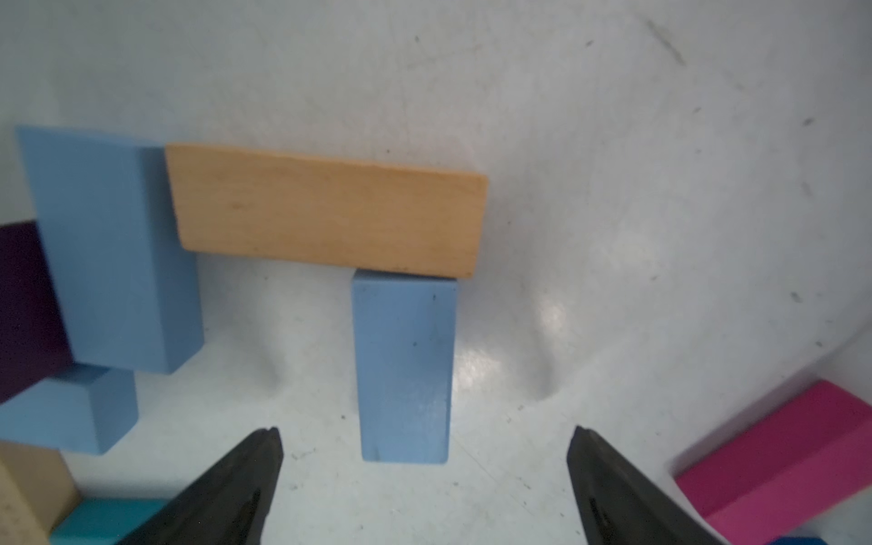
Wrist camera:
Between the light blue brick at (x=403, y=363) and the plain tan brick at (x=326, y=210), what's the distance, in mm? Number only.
44
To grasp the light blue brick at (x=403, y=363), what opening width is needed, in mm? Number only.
27
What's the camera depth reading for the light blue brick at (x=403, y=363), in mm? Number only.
86
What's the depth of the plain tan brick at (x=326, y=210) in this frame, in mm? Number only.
72
